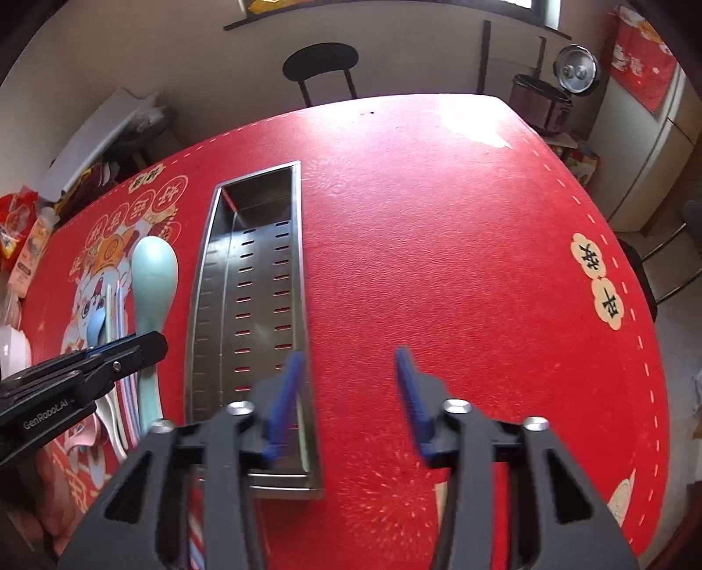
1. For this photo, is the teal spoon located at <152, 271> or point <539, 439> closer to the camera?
point <539, 439>
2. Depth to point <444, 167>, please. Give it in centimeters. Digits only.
27.8
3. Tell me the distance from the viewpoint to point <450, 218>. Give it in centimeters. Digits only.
24.5
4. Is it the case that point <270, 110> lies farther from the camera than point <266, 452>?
Yes
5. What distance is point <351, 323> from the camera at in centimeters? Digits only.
21.2
